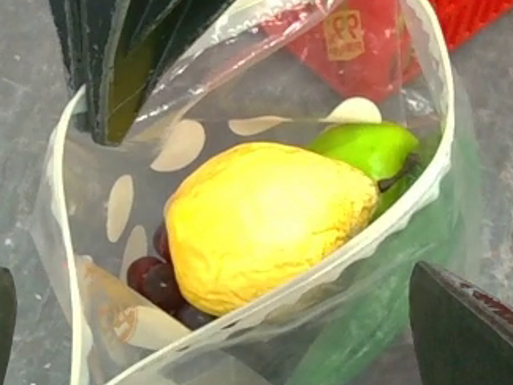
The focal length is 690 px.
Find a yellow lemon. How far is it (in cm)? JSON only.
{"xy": [266, 221], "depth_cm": 25.3}
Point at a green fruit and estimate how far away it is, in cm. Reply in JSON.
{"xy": [364, 148], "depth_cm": 30.4}
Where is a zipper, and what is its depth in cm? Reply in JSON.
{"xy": [330, 263], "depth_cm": 19.3}
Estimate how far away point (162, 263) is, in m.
0.285
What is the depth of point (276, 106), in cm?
29.5
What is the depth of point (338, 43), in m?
0.282
